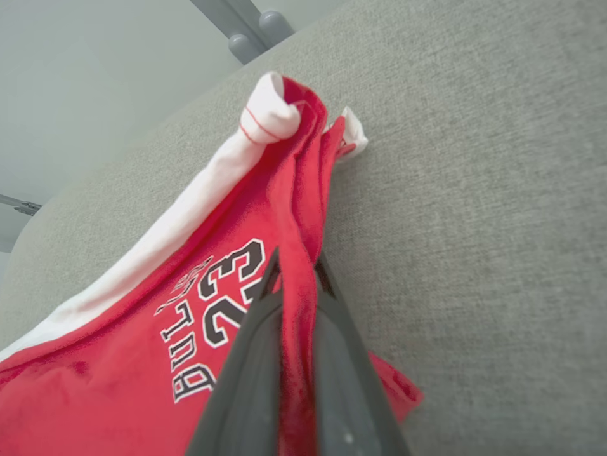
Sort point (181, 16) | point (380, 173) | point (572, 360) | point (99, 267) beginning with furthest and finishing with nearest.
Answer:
point (181, 16) → point (99, 267) → point (380, 173) → point (572, 360)

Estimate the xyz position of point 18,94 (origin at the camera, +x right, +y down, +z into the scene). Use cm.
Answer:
(-57.7, -27.1, 58.5)

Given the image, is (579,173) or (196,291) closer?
(579,173)

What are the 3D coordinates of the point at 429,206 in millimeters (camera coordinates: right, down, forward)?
(48, -8, 120)

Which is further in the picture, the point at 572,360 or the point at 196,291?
the point at 196,291

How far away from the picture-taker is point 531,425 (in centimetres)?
8.7

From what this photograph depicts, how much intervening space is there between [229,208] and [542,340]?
115 mm

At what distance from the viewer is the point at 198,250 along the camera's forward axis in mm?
143

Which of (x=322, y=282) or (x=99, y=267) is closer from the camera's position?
(x=322, y=282)

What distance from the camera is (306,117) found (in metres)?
0.11

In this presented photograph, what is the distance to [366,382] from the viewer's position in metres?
0.06

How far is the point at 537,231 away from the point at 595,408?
5.0 centimetres

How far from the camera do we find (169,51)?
521 mm

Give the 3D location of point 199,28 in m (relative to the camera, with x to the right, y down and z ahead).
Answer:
(-0.165, -0.319, 0.486)

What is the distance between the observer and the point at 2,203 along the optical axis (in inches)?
38.32

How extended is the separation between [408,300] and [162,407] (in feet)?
0.35

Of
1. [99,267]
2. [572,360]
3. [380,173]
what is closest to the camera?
[572,360]

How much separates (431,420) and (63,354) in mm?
205

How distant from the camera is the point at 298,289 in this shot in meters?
0.08

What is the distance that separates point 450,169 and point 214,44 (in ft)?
1.74

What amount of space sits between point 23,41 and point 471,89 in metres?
0.70

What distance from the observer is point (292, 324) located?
74mm

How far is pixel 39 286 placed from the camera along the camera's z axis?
318mm
